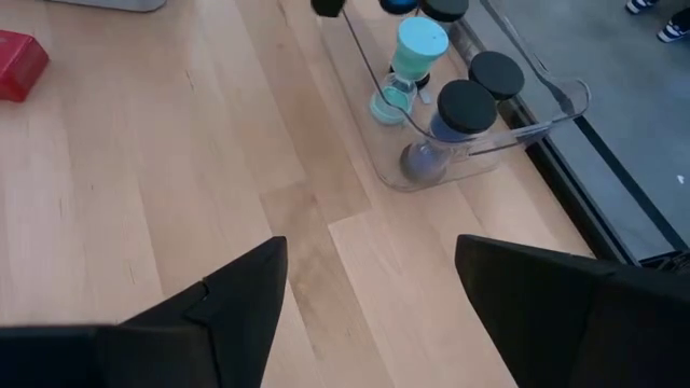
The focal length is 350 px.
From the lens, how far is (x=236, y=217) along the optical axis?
11.86 inches

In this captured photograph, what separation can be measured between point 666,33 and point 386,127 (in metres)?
2.530

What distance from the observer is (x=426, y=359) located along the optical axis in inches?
11.00

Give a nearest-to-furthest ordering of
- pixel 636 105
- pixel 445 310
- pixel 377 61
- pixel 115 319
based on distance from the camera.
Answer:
1. pixel 115 319
2. pixel 445 310
3. pixel 377 61
4. pixel 636 105

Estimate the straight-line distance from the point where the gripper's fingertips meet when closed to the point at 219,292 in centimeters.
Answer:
5.3

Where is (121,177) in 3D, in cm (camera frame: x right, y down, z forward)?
(-19.0, -1.4, 29.8)

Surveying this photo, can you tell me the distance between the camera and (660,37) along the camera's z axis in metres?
1.981

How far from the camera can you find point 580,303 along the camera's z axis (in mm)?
60

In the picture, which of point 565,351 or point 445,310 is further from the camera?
point 445,310

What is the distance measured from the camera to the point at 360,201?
0.328 m

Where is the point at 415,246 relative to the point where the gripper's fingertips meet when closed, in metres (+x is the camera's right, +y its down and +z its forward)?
(0.055, 0.030, 0.209)

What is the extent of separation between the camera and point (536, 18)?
1874mm

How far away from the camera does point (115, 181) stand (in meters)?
0.296

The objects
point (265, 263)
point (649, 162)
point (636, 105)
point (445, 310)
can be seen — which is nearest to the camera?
point (265, 263)

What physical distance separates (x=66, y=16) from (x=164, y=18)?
0.093 meters

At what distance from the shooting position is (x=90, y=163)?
0.299 metres

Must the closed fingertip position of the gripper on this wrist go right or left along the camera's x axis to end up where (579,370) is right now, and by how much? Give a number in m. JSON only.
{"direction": "right", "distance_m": 0.031}

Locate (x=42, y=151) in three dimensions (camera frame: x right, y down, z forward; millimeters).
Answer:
(-256, -36, 296)

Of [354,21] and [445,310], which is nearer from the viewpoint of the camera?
[445,310]

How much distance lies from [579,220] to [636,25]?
239.7cm

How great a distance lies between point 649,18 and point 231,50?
105.40 inches

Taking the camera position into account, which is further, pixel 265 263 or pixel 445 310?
pixel 445 310

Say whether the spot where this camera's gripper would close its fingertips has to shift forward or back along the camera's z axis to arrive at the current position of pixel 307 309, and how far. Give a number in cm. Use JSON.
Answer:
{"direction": "forward", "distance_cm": 17.1}

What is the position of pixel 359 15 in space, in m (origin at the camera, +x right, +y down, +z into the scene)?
(0.020, -0.219, 0.431)

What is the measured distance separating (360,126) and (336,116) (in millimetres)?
26

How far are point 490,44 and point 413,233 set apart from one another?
266mm

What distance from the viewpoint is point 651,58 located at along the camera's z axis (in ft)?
6.202
